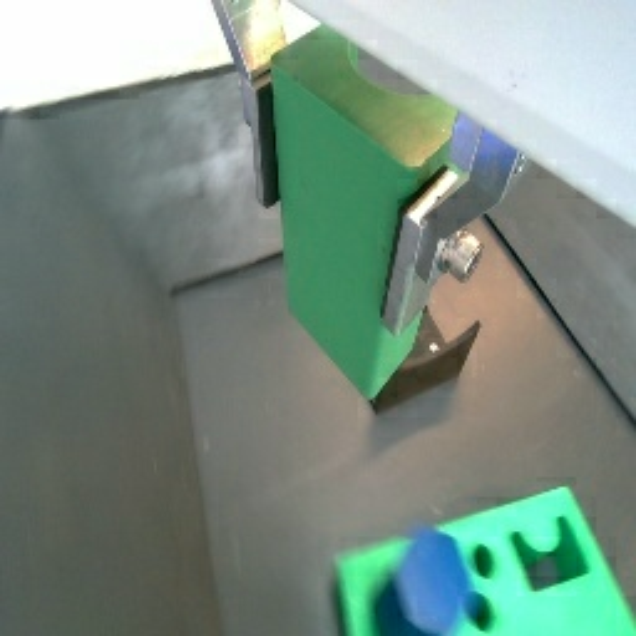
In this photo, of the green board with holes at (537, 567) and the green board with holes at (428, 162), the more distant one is the green board with holes at (537, 567).
